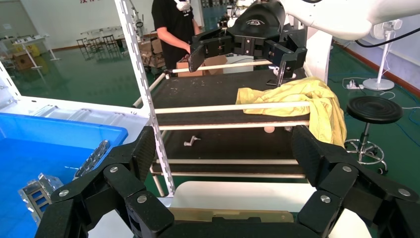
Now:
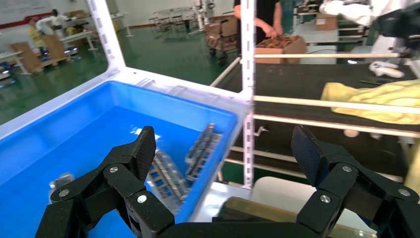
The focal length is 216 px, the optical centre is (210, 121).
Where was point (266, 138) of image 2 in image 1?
[197, 146]
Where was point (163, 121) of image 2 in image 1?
[61, 146]
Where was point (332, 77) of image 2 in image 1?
[244, 83]
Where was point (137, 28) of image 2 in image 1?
[64, 50]
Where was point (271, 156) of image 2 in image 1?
[203, 163]
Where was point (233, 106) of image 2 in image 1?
[137, 121]
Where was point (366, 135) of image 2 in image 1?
[281, 129]
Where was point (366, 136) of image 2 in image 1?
[281, 129]
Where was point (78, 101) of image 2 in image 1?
out of view
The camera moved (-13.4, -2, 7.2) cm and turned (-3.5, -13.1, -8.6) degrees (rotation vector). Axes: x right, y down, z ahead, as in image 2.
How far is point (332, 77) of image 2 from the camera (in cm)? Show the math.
In image 1: (244, 83)
Lens distortion: small
With the camera's turn undone = (244, 83) rotated by (3.5, 13.1, 8.6) degrees = (305, 76)
Disparity in x = 305 - 332 = -27 px
Pixels from centre = 305 - 210 = 95 px
Depth = (focal length * move right - pixels from centre * move ahead) / disparity = (216 * (-13.4) - 95 * 7.2) / (-27) = (-2894.4 - 684) / (-27) = -3578.4 / (-27) = 132.5 cm
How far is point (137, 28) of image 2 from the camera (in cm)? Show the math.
In image 1: (64, 50)
Lens distortion: small
With the camera's turn undone = (64, 50) rotated by (3.5, 13.1, 8.6) degrees = (136, 28)
Disparity in x = 136 - 137 = -1 px, too small to triangulate
Depth by eye ≈ 587.6 cm
